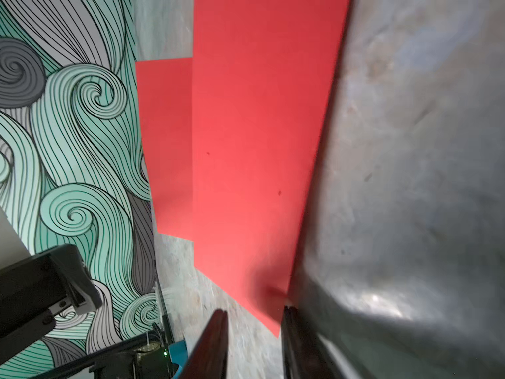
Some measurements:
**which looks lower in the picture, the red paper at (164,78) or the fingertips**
the fingertips

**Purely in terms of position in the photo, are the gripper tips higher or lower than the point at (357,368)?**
higher

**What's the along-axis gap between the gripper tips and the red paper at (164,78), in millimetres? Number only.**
89

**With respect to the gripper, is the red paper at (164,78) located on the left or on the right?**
left

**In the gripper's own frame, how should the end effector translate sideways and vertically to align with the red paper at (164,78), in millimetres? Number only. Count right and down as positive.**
[-54, -87]

